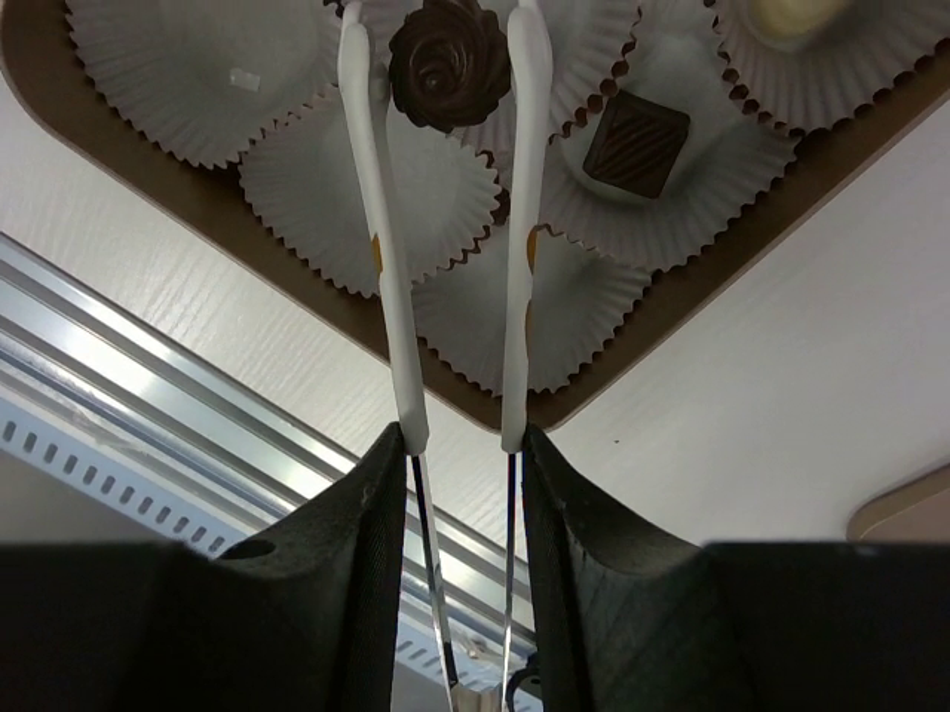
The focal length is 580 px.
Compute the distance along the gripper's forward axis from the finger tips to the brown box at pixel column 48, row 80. 77 mm.
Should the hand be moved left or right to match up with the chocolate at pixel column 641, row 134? Right.
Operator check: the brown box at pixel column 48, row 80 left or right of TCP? Left.
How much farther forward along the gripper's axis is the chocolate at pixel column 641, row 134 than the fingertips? 80 mm.
